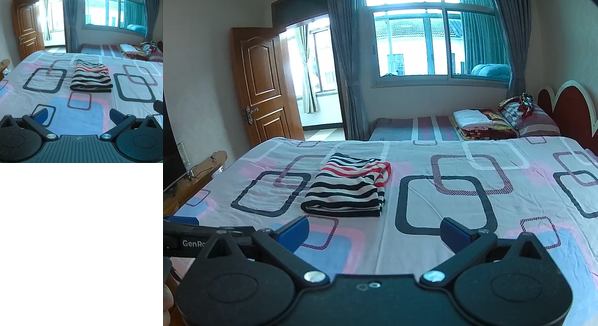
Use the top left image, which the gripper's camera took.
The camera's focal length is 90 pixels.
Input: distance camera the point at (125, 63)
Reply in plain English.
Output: The depth of the point at (125, 63) is 0.770 metres.
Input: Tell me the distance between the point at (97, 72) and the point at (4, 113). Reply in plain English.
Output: The real-world distance between the point at (97, 72) and the point at (4, 113) is approximately 0.594 metres.
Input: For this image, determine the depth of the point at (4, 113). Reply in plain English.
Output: The camera sees the point at (4, 113) at a depth of 0.345 metres.
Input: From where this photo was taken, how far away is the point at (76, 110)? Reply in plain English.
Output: Along the camera's viewing axis, the point at (76, 110) is 0.404 metres out.
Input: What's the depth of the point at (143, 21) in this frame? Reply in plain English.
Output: The estimated depth of the point at (143, 21) from the camera is 2.387 metres.
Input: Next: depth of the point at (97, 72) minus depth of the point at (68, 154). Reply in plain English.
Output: With the point at (68, 154) set to zero depth, the point at (97, 72) sits at 0.516 metres.
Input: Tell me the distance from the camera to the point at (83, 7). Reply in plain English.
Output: The estimated depth of the point at (83, 7) from the camera is 1.691 metres.
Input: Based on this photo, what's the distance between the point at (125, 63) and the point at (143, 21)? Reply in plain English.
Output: Going straight from the point at (125, 63) to the point at (143, 21) covers 3.311 metres.
